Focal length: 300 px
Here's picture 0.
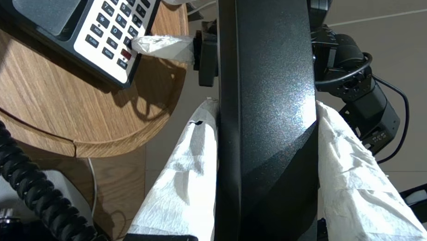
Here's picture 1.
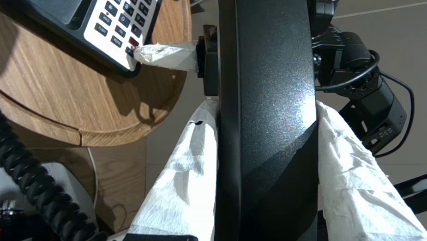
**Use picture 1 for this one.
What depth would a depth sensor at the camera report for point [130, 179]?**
Point [130, 179] appears at a camera distance of 50.8 inches.

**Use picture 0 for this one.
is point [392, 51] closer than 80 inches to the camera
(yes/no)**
yes

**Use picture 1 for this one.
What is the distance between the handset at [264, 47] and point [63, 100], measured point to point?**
From the handset at [264, 47] to point [63, 100] it is 11.1 inches.

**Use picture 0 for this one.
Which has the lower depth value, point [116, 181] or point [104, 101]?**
Of point [116, 181] and point [104, 101], the lower depth value goes to point [104, 101].

